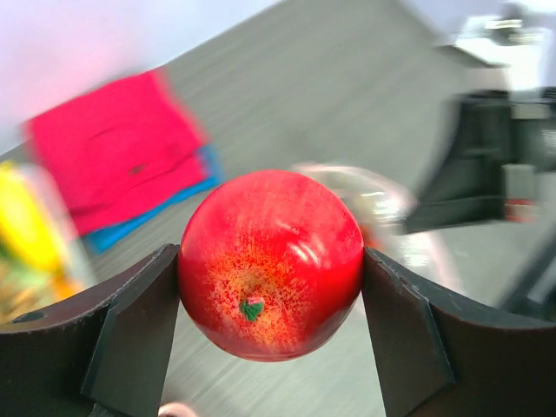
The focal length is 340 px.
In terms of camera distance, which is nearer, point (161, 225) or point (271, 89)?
point (161, 225)

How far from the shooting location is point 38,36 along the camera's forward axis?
0.42 m

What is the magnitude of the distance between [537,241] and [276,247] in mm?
710

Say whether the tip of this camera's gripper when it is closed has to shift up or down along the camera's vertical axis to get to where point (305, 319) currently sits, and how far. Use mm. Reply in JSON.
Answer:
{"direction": "down", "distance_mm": 18}

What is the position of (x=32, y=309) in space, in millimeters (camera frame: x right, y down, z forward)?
(-276, 111, 378)

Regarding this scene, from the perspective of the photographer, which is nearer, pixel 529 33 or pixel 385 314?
pixel 385 314

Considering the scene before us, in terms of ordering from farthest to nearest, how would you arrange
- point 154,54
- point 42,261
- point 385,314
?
1. point 154,54
2. point 42,261
3. point 385,314

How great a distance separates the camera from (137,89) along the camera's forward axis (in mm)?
543

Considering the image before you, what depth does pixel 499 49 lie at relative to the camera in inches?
9.54

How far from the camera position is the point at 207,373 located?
0.48 metres

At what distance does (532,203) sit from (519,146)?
0.04 meters

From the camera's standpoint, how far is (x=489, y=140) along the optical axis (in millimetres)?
257

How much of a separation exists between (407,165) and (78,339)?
639 millimetres

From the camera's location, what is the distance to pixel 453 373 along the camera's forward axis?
6.9 cm

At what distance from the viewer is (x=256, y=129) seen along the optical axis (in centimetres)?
60.6

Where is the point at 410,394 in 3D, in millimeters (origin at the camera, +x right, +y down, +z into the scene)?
(35, 50, 91)

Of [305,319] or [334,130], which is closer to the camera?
[305,319]

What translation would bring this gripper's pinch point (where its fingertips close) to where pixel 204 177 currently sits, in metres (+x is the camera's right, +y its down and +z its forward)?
(-0.114, -0.070, 0.392)

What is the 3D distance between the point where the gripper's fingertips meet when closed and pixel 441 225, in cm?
20.3

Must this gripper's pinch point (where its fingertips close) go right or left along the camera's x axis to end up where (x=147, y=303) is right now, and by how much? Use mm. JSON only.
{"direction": "left", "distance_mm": 36}

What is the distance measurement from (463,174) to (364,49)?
52.7 cm

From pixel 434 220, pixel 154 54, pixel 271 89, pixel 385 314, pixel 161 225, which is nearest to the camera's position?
pixel 385 314

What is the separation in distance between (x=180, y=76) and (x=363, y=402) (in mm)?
618

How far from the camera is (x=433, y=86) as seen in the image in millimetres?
702

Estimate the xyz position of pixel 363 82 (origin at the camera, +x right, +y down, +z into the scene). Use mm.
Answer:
(168, -253, 675)

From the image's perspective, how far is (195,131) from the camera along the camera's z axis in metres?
0.54

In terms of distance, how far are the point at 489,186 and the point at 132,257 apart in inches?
18.23
